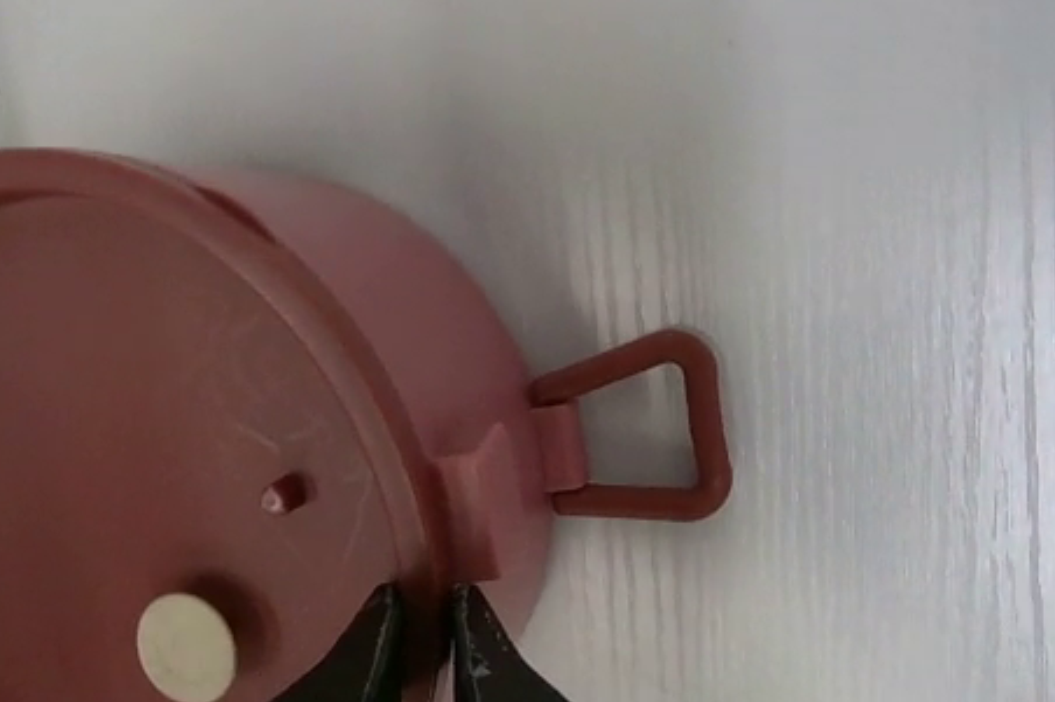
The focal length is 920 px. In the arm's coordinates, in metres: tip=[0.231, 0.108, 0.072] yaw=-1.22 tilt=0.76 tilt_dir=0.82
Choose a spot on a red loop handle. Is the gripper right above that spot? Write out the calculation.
Red loop handle: pixel (605, 500)
Going straight down, the gripper lands at: (536, 510)
Offset right in the image ≈ 0.017 m
Offset up in the image ≈ 0.006 m
Image right, in the arm's axes = (cos(yaw), sin(yaw)) = (cos(-1.22), sin(-1.22)) = (0.344, -0.939)
Image up, in the arm's axes = (-sin(yaw), cos(yaw)) = (0.939, 0.344)
Move = offset right × image right + offset up × image up = 0.017 × (0.344, -0.939) + 0.006 × (0.939, 0.344) = (0.011, -0.014) m
Goal = tip + move = (0.231, 0.108) + (0.011, -0.014) = (0.242, 0.094) m
Distance to move = √(0.011² + (-0.014)²) = 0.018 m
Lined up (within 0.02 m)? 0.018 < 0.02, so yes
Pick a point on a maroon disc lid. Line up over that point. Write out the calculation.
Maroon disc lid: pixel (113, 476)
Going straight down, the gripper lands at: (536, 510)
Offset right in the image ≈ -0.063 m
Offset up in the image ≈ 0.014 m
Image right, in the arm's axes = (cos(yaw), sin(yaw)) = (cos(-1.22), sin(-1.22)) = (0.344, -0.939)
Image up, in the arm's axes = (-sin(yaw), cos(yaw)) = (0.939, 0.344)
Move = offset right × image right + offset up × image up = -0.063 × (0.344, -0.939) + 0.014 × (0.939, 0.344) = (-0.009, 0.064) m
Goal = tip + move = (0.231, 0.108) + (-0.009, 0.064) = (0.222, 0.172) m
Distance to move = √((-0.009)² + 0.064²) = 0.065 m
Lined up already (within 0.02 m)? 0.065 ≥ 0.02, so no
